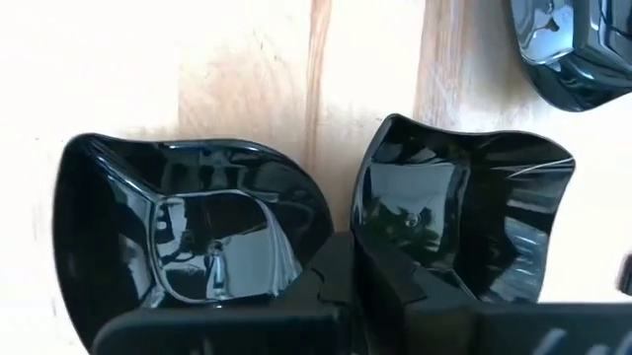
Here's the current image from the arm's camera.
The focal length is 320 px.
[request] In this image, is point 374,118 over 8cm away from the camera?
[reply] yes
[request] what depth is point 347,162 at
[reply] 13.3cm
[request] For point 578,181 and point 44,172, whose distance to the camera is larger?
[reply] point 578,181
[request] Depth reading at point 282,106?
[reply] 12.1cm
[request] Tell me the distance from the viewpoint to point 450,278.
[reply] 13.5cm
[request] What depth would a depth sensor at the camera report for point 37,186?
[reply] 10.4cm
